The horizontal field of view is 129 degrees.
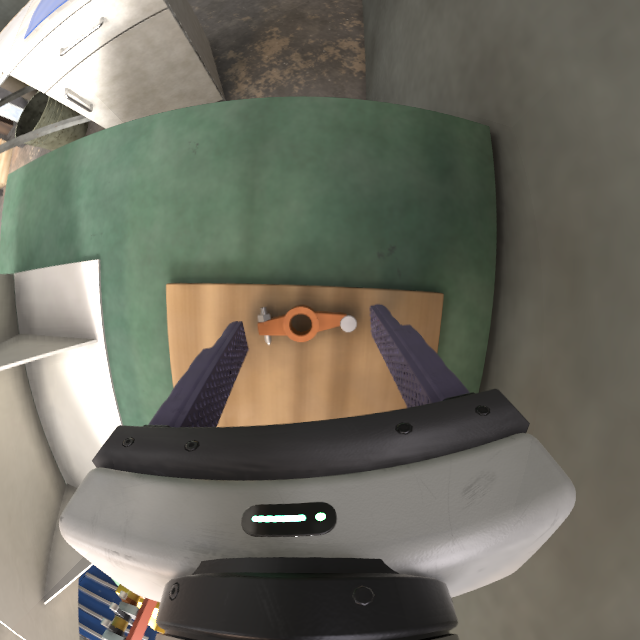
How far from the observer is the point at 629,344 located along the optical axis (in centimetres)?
9.1

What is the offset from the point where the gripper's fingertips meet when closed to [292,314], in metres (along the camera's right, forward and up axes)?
(-0.012, 0.005, 0.010)

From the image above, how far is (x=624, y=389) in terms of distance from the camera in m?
0.09

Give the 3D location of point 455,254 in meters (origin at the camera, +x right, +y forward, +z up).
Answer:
(0.120, 0.228, 0.058)

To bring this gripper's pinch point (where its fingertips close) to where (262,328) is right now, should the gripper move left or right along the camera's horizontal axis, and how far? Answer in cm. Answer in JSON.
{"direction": "left", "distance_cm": 3.5}

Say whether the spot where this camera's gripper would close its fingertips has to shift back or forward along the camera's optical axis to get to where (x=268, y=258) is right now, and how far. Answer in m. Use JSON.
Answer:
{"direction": "forward", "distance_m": 0.020}

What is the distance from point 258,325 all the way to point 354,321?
0.242 feet

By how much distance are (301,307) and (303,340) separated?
0.03 meters

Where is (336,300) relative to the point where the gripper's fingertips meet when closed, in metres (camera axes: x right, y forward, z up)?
(0.022, 0.017, 0.021)

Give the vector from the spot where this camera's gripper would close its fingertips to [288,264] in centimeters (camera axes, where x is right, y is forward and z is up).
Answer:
(-1.7, 2.1, 5.1)

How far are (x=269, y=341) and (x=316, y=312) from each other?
0.144ft

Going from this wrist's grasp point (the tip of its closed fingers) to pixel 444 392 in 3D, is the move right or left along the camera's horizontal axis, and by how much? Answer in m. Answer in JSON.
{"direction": "right", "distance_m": 0.055}

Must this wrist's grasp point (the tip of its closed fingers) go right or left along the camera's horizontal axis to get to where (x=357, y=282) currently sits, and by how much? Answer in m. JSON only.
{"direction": "right", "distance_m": 0.040}

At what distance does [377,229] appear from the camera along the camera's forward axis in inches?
8.84

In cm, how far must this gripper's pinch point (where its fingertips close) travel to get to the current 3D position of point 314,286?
3.6

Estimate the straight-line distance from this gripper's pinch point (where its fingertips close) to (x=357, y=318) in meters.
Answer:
0.04

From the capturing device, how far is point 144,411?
0.25 metres

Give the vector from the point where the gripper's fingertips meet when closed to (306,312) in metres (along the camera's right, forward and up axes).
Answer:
(-0.001, 0.005, 0.012)

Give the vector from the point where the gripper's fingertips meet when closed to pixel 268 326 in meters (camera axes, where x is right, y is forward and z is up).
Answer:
(-0.030, 0.008, 0.001)

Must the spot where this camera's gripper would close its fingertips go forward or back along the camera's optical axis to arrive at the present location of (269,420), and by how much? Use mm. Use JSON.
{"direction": "forward", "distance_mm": 35}
